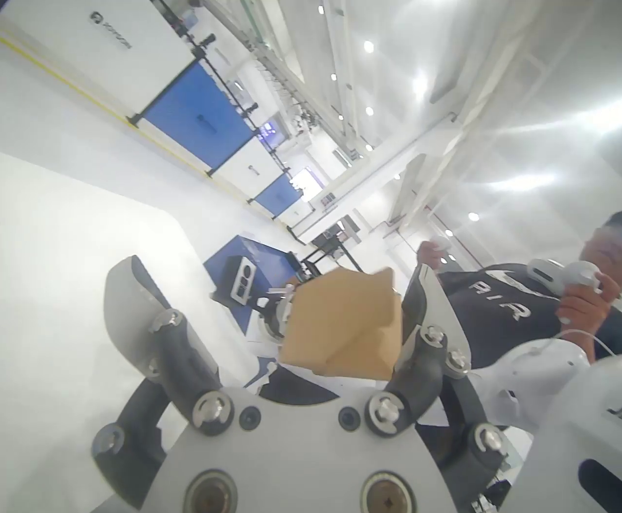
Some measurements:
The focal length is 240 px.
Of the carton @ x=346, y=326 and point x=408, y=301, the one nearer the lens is point x=408, y=301.
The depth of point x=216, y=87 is 2.9 m.
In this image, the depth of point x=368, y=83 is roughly 5.5 m.
